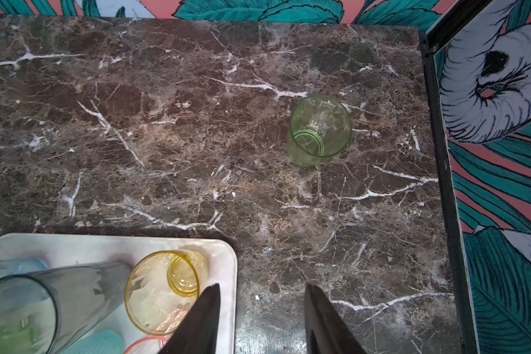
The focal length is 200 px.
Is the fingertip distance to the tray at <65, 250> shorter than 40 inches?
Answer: Yes
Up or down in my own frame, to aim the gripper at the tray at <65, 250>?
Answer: Down
